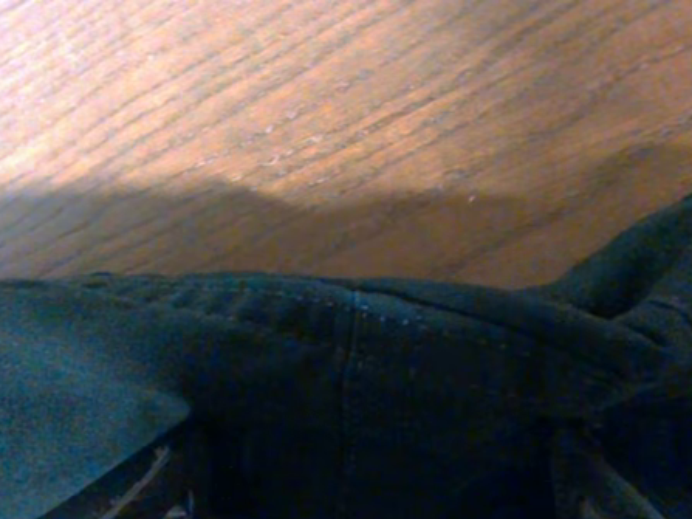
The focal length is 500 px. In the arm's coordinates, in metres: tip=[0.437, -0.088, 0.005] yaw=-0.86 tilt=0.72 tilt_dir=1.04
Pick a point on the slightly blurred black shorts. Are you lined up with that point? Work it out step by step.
Slightly blurred black shorts: pixel (426, 419)
Going straight down, the gripper lands at: (385, 457)
Offset right in the picture: about 0.009 m
Offset up in the picture: about 0.007 m
Picture right, in the arm's axes = (cos(yaw), sin(yaw)) = (cos(-0.86), sin(-0.86)) = (0.652, -0.758)
Picture up, in the arm's axes = (-sin(yaw), cos(yaw)) = (0.758, 0.652)
Move = offset right * picture right + offset up * picture up = 0.009 * (0.652, -0.758) + 0.007 * (0.758, 0.652) = (0.011, -0.002) m
Target = tip + move = (0.437, -0.088) + (0.011, -0.002) = (0.448, -0.090) m
Distance to move = sqrt(0.011^2 + (-0.002)^2) = 0.011 m
Lined up (within 0.02 m)? 0.011 < 0.02, so yes
